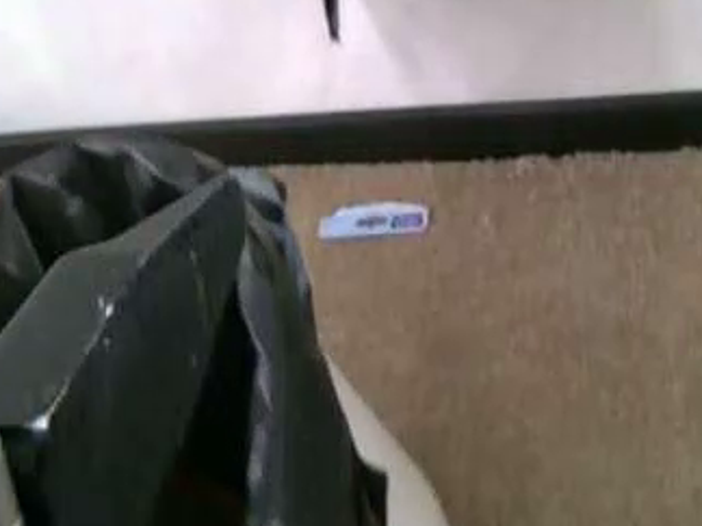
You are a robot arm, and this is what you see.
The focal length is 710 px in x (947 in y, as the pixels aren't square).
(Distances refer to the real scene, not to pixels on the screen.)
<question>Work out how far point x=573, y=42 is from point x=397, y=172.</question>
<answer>20.5 centimeters</answer>
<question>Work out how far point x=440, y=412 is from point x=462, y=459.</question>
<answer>3.6 centimeters</answer>
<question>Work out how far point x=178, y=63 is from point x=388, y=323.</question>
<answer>27.1 centimeters</answer>
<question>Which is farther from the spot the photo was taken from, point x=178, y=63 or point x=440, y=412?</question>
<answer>point x=178, y=63</answer>
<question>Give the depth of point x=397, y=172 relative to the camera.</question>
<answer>68.9 centimeters</answer>
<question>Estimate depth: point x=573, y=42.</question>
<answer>55.3 centimeters</answer>
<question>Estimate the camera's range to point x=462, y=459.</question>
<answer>55.6 centimeters</answer>
